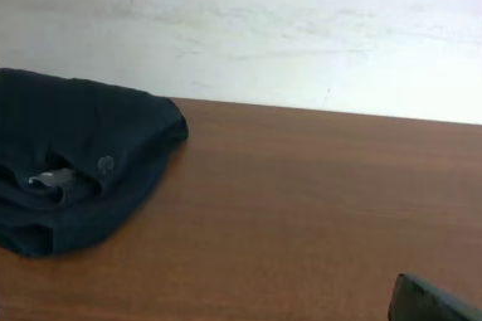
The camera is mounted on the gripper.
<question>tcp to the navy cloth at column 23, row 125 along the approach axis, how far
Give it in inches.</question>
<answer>13.5</answer>
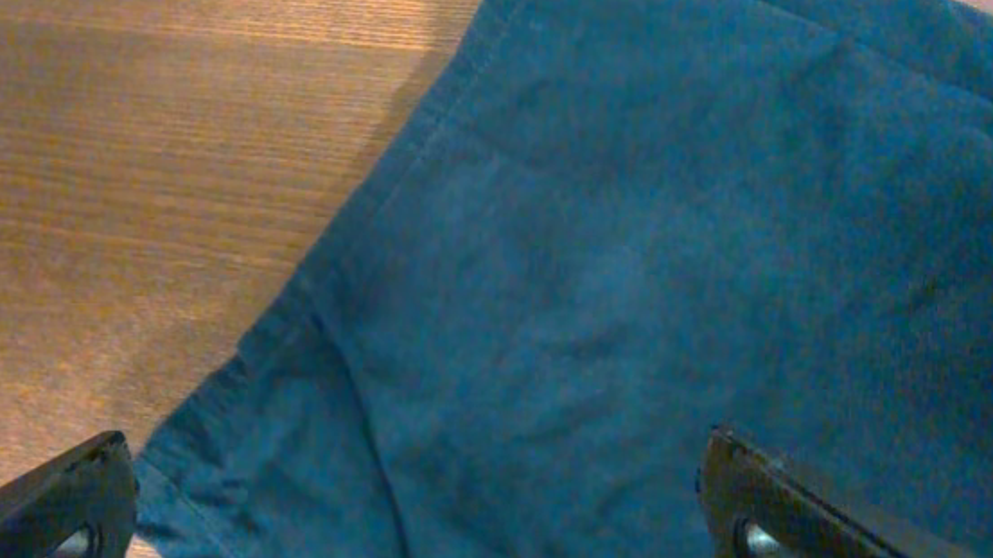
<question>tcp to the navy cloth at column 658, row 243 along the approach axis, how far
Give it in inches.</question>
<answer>4.8</answer>
